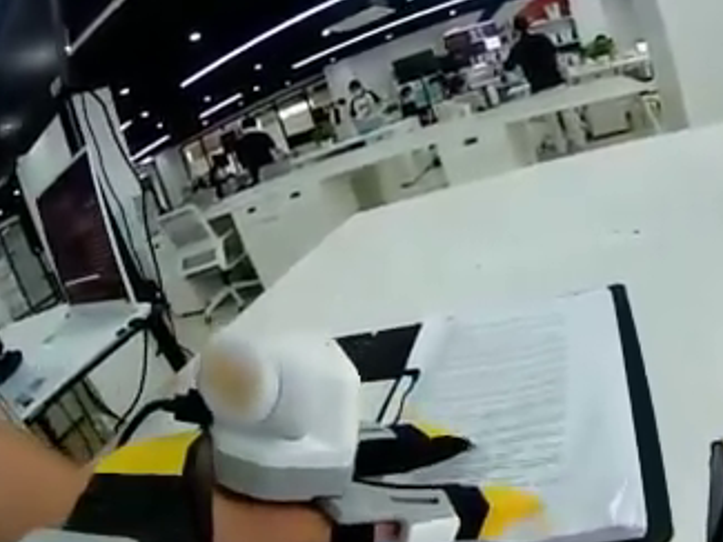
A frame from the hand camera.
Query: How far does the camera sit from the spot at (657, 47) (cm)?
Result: approx. 220.4 centimetres
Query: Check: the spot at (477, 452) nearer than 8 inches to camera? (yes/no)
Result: no
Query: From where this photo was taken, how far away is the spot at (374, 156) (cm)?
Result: approx. 281.6 centimetres
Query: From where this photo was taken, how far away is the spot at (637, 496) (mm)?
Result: approx. 214 millimetres
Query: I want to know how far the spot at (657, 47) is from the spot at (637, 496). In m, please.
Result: approx. 2.962 metres
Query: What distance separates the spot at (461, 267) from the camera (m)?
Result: approx. 0.675 metres
